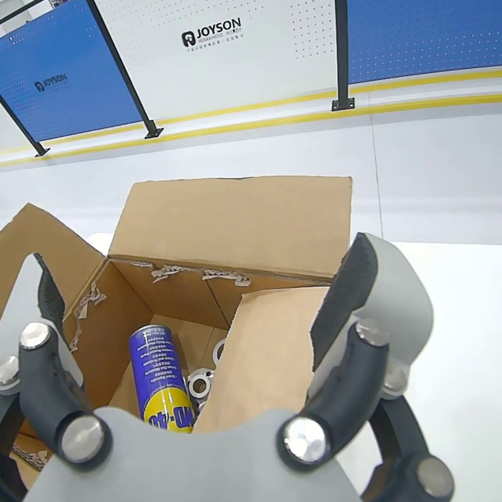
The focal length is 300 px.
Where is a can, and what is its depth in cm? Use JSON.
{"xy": [164, 403], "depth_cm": 36.6}
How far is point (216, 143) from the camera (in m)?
2.12
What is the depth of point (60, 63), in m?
2.25
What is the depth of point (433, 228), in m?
1.16
